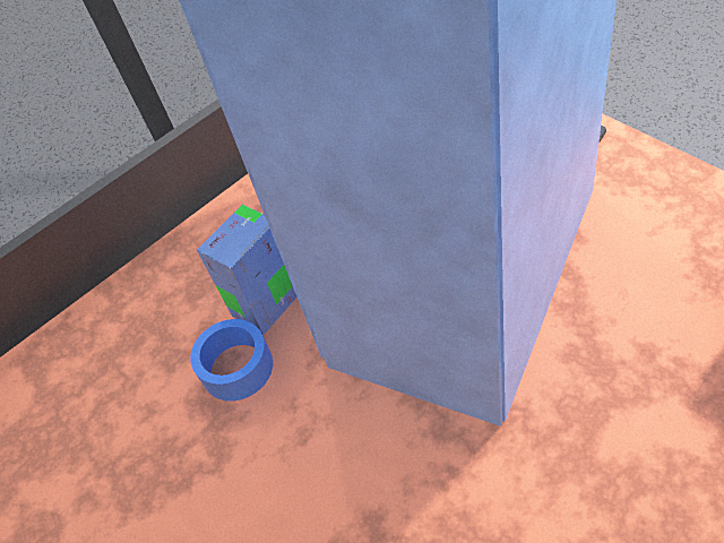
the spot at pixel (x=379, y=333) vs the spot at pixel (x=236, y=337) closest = spot at pixel (x=379, y=333)
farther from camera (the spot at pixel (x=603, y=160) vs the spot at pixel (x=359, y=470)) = spot at pixel (x=603, y=160)
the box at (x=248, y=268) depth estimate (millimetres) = 976
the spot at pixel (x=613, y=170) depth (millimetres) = 1154
